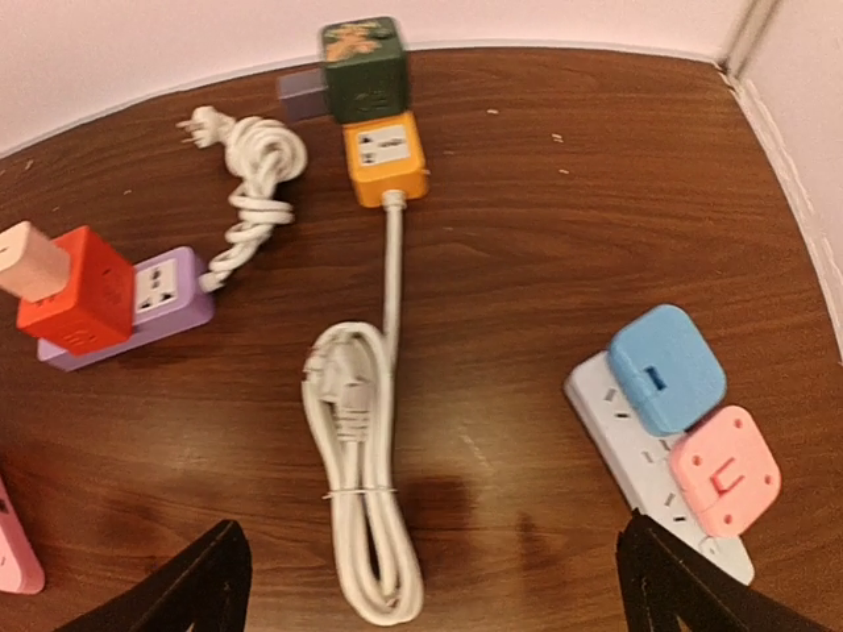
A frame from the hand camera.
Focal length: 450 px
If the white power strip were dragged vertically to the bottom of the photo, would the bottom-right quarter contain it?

yes

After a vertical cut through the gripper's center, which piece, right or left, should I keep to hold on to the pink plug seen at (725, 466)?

right

